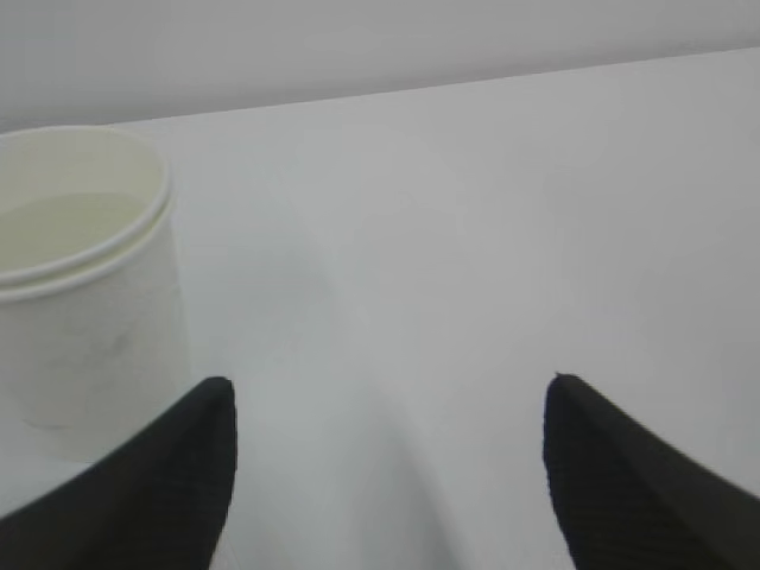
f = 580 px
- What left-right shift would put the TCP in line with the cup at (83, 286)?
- Estimate: 7.4 centimetres to the left.
